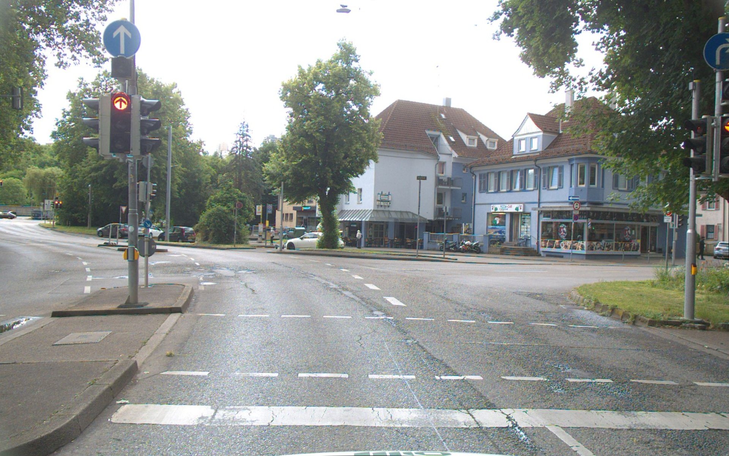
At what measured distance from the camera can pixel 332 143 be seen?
3580cm

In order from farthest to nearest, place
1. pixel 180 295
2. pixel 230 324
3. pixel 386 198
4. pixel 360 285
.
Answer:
pixel 386 198 → pixel 360 285 → pixel 180 295 → pixel 230 324

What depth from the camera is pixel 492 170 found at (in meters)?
53.0

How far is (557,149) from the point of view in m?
46.7

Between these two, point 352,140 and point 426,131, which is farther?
point 426,131

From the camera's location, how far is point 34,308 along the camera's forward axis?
11.0m

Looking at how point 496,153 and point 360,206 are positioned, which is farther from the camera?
point 360,206

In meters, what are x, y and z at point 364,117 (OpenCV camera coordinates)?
(-0.34, -5.70, 34.52)

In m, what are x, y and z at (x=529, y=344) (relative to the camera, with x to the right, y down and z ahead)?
(2.16, 1.56, 8.32)

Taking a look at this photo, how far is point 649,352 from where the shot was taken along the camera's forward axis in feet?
26.5

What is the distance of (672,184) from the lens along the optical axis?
46.8 ft

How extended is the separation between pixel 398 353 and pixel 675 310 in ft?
21.2

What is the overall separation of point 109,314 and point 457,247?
41628 mm

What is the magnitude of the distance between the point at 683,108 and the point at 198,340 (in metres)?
10.6

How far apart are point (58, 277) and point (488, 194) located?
135ft

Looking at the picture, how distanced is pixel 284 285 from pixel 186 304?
4.90 meters

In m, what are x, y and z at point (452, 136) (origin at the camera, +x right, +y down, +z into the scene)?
(8.44, -8.52, 62.73)

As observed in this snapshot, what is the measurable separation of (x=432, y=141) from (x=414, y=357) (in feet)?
190

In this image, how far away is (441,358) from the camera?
23.7ft

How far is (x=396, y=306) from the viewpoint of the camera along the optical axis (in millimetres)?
11848

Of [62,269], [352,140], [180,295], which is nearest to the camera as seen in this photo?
[180,295]

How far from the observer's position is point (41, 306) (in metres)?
11.3

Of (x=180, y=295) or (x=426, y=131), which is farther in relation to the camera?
(x=426, y=131)
